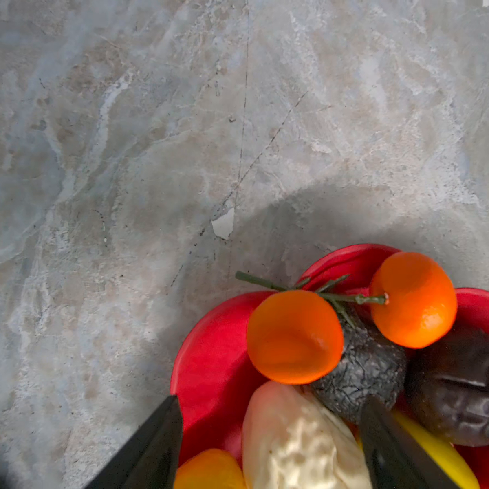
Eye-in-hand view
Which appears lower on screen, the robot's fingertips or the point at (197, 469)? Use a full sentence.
The point at (197, 469) is lower in the camera image.
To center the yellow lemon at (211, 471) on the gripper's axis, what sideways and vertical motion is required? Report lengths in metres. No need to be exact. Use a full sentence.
The sideways and vertical offset from the gripper's axis to the yellow lemon at (211, 471) is 0.03m to the left and 0.08m down.
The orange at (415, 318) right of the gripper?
Yep.
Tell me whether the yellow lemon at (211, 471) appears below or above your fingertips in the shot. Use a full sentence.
The yellow lemon at (211, 471) appears below the fingertips in the shot.
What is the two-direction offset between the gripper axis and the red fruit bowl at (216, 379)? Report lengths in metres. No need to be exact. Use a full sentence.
To line the gripper up with the red fruit bowl at (216, 379) in its own frame, it should move 0.03m to the left and 0.05m down.
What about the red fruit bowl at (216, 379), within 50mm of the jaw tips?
Nope.
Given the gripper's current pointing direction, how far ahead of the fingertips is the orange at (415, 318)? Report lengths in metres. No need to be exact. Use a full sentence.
The gripper's remaining advance to be level with the orange at (415, 318) is 0.03m.
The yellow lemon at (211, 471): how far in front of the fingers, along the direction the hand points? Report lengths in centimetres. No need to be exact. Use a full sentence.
Projected onto the approach axis, the distance from the fingertips to the yellow lemon at (211, 471) comes to 2cm.
